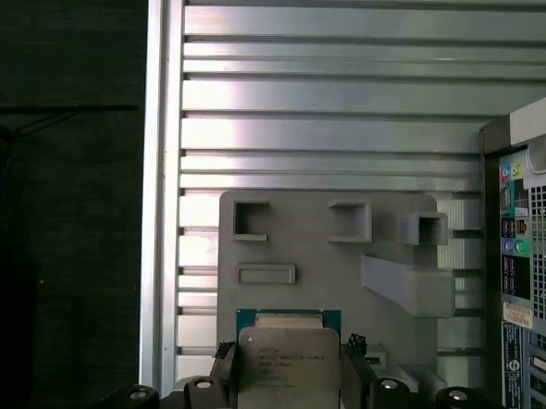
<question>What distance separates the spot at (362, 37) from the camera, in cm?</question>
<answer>about 38.5 cm</answer>
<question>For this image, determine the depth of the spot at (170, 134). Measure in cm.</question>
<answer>about 37.3 cm</answer>
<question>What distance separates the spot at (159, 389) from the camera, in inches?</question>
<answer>about 14.1 in</answer>
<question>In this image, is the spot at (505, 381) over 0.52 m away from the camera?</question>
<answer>no</answer>
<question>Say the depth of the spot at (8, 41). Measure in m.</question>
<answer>about 1.239 m</answer>
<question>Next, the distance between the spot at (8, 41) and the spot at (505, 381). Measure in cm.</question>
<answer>about 161.2 cm</answer>
